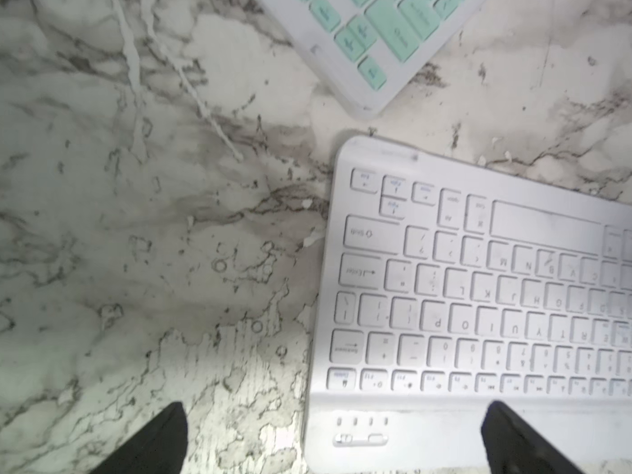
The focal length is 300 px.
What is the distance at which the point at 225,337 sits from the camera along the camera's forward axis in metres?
0.133

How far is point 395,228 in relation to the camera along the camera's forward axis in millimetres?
152

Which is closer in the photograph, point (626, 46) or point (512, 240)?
point (512, 240)

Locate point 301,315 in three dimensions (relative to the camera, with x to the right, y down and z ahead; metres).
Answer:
(-0.006, 0.035, 0.141)

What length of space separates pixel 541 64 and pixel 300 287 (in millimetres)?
187

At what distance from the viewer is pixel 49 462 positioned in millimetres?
118

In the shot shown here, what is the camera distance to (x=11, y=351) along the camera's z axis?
0.383 feet

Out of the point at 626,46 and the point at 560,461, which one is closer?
the point at 560,461

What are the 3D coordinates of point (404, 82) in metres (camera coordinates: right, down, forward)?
(0.046, -0.073, 0.155)

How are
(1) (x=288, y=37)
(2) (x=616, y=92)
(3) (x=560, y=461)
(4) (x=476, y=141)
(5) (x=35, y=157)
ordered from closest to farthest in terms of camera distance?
(3) (x=560, y=461) → (5) (x=35, y=157) → (1) (x=288, y=37) → (4) (x=476, y=141) → (2) (x=616, y=92)

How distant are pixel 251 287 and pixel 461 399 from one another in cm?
12.5

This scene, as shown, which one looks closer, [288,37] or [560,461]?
[560,461]

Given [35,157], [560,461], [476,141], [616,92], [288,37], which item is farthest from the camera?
[616,92]

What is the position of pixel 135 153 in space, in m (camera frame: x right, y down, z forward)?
(-0.073, -0.032, 0.127)

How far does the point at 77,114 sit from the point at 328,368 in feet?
0.471

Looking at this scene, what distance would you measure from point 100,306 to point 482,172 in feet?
0.630

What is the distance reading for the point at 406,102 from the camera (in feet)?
0.508

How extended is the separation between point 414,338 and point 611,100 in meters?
0.195

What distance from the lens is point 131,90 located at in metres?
0.128

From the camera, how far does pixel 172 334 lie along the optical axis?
0.129 m

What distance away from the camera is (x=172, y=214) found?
130 millimetres

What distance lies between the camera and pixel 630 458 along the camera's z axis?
0.601 ft
